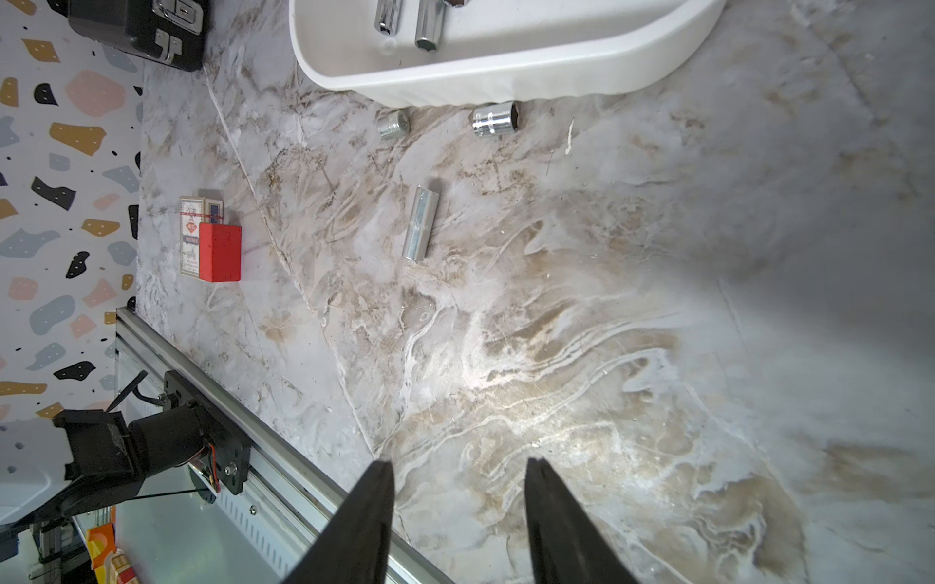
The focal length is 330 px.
Input: gripper axis vs the short socket at [393, 124]: inside 4 centimeters? Return a boolean.
Output: False
Input: the fatter socket at [494, 119] less than 40 centimeters from the end effector fingertips
Return a boolean.
Output: True
Input: Ignoring left-right and up-down, how far ahead of the fingers along the approach axis is the short socket at [393, 124] (cm)? Number only.
Output: 20.3
Input: Which way should you move, and how far in each direction, so you point directly at the long socket at [421, 224] (cm)? Number only. Positive means right and down.
Output: (-3.0, -2.3)
Input: Determine the axial distance between the fingertips and the long socket at [421, 224]. (in cm) Number only.
Output: 16.6
